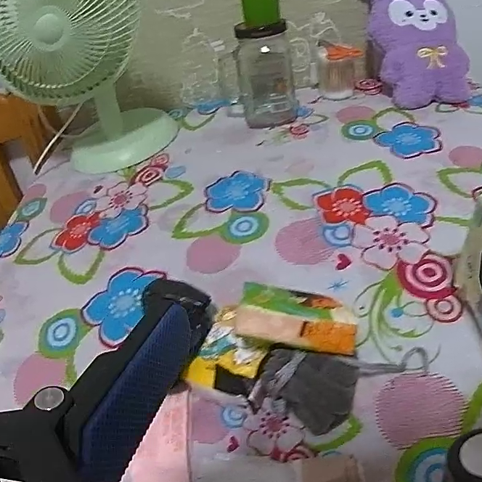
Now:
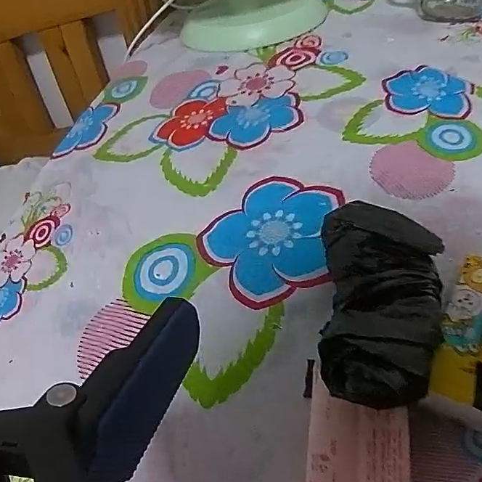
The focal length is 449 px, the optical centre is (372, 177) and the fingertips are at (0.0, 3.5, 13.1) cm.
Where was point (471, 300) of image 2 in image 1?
[219, 330]
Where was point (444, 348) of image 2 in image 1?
[198, 357]
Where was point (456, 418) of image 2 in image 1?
[212, 399]
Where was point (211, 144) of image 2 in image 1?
[89, 247]
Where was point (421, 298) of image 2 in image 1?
[194, 331]
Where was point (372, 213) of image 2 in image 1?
[167, 284]
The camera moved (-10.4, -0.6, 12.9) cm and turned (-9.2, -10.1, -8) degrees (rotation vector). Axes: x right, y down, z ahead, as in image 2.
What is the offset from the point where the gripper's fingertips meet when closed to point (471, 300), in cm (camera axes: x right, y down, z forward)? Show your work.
In image 1: (219, 330)
Lens distortion: too large to triangulate
Estimated depth ≈ 17.8 cm
Right of the camera ≈ 4.1 cm
Down from the camera ≈ 5.1 cm
From the fingertips = (right, down, depth) - fingertips = (4.1, 5.1, 17.8) - (0.0, 3.5, 13.1) = (4.1, 1.6, 4.7) cm
Would the fingertips close on that exact spot? no
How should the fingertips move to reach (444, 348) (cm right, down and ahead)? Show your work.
In image 1: (198, 357)
Lens distortion: too large to triangulate
Estimated depth ≈ 16.1 cm
Right of the camera ≈ 2.8 cm
Down from the camera ≈ 6.5 cm
From the fingertips = (right, down, depth) - fingertips = (2.8, 6.5, 16.1) - (0.0, 3.5, 13.1) = (2.8, 3.0, 3.0) cm
Would the fingertips close on that exact spot? no
